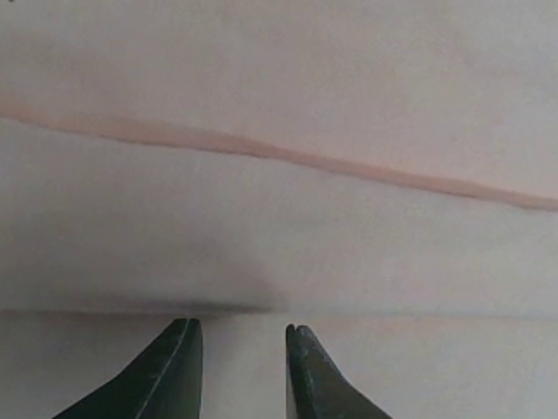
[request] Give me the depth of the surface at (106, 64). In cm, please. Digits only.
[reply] 15.0
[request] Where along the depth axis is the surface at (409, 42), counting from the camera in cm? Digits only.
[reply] 16.9
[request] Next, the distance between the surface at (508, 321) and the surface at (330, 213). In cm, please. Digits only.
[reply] 7.7
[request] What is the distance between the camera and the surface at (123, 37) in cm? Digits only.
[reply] 14.9
